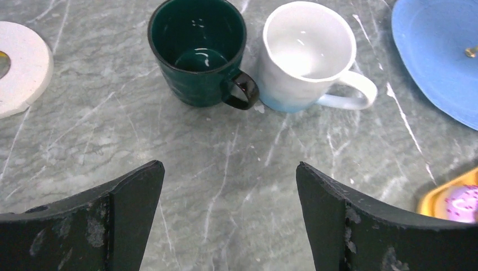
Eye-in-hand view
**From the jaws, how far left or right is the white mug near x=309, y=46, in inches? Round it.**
3 right

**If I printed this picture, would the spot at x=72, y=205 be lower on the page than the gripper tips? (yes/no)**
yes

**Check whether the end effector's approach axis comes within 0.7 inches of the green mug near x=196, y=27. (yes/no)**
no

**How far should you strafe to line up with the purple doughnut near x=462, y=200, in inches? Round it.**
9 right

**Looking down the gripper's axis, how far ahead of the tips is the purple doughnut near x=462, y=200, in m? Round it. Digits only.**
0.03

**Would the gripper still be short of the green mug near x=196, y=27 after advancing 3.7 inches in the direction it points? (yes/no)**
yes

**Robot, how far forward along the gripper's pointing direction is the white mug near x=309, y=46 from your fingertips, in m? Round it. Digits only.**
0.17

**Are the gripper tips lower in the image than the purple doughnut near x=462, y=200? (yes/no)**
no

